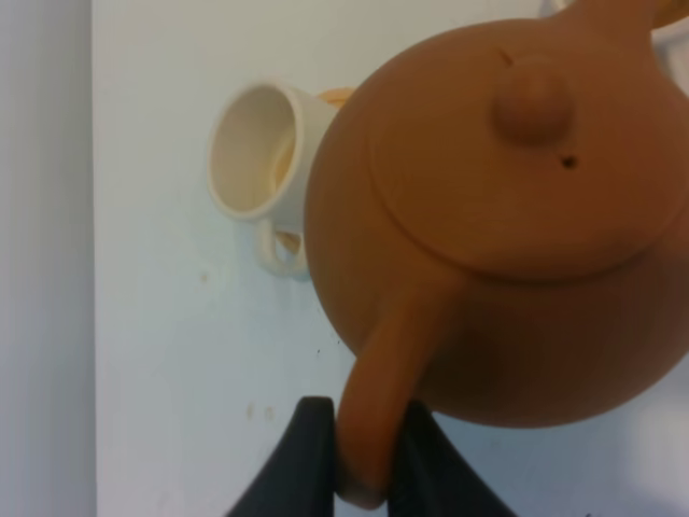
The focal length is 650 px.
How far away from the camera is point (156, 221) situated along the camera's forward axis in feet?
1.138

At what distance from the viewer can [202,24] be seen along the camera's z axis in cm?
33.9

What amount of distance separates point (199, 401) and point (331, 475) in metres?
0.220

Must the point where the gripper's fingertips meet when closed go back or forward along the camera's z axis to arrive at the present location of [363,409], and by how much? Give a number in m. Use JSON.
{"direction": "back", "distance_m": 0.028}

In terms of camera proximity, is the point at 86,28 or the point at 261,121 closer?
the point at 261,121

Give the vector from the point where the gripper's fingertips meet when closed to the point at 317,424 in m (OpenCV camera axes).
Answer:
(-0.009, -0.004, -0.018)

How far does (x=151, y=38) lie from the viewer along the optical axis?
0.368 metres

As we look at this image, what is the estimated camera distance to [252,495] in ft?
0.285

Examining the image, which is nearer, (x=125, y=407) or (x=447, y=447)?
(x=447, y=447)

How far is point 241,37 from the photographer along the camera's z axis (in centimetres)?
31.8

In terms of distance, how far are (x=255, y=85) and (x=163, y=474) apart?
0.192 meters

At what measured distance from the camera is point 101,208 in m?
0.384

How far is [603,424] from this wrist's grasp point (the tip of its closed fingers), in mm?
100

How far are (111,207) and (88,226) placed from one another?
57 millimetres

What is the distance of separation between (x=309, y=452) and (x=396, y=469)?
0.62 inches

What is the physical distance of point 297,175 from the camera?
23.0 centimetres

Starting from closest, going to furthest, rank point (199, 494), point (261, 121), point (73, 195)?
point (261, 121) < point (199, 494) < point (73, 195)

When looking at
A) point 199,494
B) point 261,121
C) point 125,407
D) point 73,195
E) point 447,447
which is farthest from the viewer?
point 73,195

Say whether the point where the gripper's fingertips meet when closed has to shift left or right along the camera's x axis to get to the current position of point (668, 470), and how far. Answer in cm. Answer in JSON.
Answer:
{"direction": "right", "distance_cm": 8.4}

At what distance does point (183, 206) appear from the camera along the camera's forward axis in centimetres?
33.4

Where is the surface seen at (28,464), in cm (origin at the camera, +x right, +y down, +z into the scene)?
(-18.5, 11.6, 37.9)

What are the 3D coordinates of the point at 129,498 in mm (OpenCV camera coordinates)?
(-112, 119, 335)

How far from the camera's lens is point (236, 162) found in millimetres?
266

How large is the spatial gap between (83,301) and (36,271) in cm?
3.2

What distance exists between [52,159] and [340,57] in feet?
0.767

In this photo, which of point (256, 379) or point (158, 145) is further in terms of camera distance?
point (158, 145)

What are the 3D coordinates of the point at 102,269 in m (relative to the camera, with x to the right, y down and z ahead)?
(-0.142, 0.004, 0.377)
